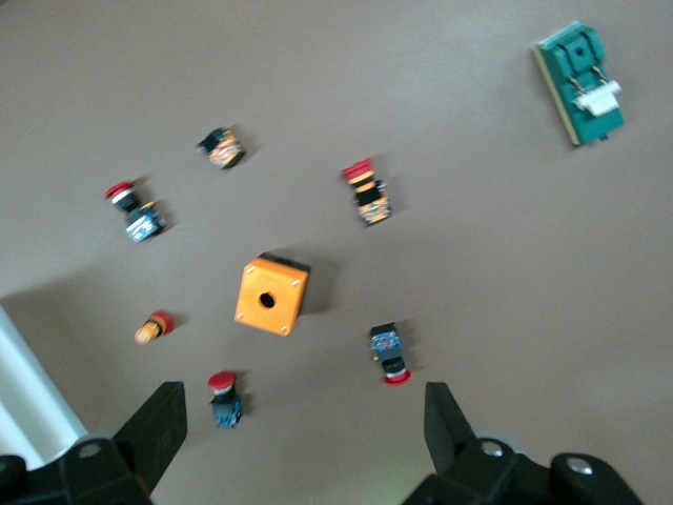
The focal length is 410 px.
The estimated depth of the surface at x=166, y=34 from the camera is 0.498 metres.
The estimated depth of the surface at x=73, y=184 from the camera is 0.569 metres.
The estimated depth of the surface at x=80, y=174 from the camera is 0.563 metres.
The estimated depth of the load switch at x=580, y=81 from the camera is 0.420 metres.
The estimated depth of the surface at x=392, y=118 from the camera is 0.485 metres.
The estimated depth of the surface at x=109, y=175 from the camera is 0.557 metres.
